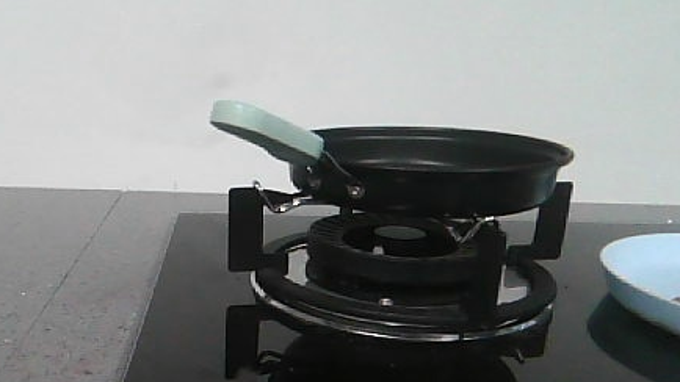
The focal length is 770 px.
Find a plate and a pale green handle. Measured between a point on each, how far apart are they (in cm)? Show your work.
Plate: at (657, 268), depth ≈ 49.6 cm
Pale green handle: at (295, 144), depth ≈ 36.6 cm
Gap in the image plane ≈ 24.8 cm
Depth gap = 49.6 - 36.6 = 13.0 cm
Total distance = √(gap in the image plane² + depth gap²) = √(24.8² + 13.0²) = 28.0 cm
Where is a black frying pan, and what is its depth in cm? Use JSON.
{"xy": [444, 174], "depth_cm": 37.4}
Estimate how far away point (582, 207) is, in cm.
71.5
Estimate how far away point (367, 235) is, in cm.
45.1
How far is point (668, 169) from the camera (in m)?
0.72
